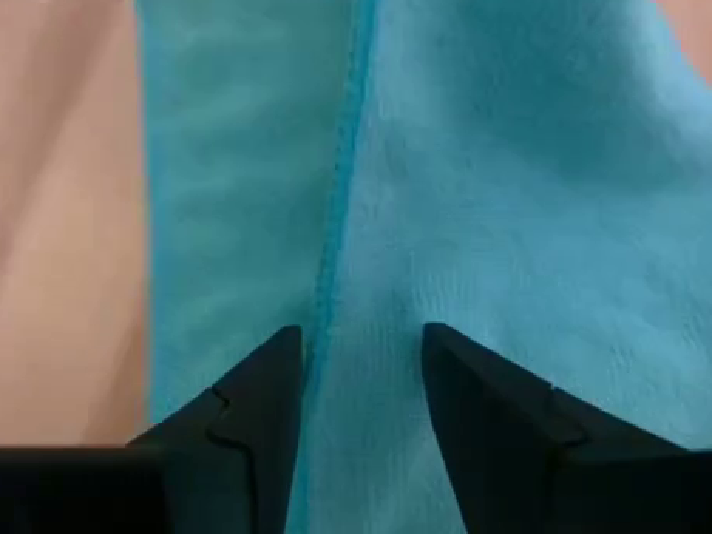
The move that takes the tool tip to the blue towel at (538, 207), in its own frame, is five centimetres right, two centimetres up and three centimetres forward.
